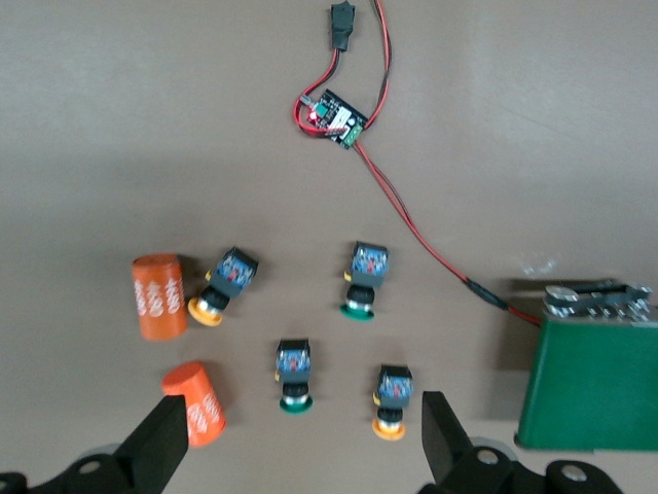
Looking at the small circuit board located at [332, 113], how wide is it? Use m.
The small circuit board located at [332, 113]: about 0.028 m.
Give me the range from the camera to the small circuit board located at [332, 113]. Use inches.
About 14.7 in.
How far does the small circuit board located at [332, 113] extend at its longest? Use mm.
I'd put the small circuit board located at [332, 113] at 50 mm.
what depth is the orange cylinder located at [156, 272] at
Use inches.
It's 15.3 in away.
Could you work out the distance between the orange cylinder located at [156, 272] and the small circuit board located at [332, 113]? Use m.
Straight line: 0.228 m.
